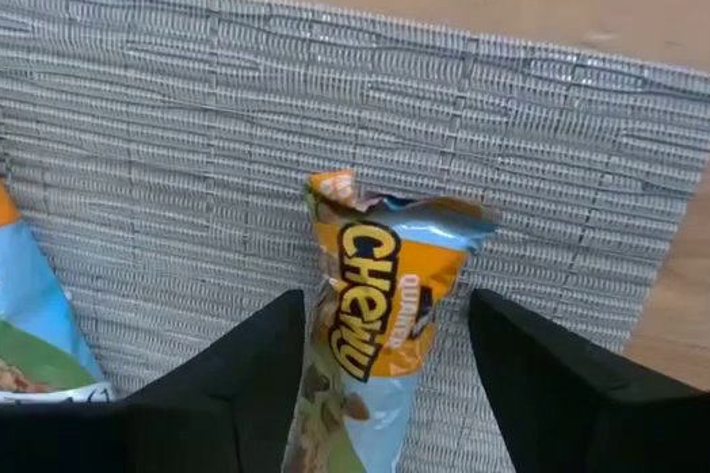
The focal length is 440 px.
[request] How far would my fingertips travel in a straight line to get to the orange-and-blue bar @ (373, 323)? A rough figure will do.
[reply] 2 cm
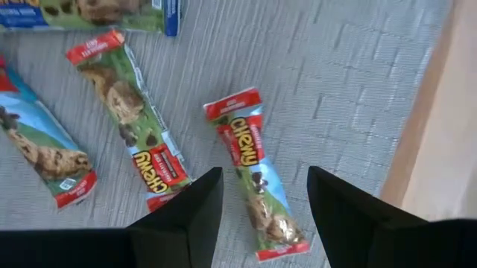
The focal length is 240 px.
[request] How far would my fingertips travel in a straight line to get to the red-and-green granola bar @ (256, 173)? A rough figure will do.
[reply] 6 cm
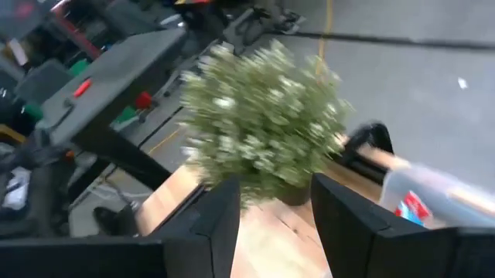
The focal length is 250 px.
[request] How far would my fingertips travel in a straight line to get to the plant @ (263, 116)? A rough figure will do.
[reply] 11 cm
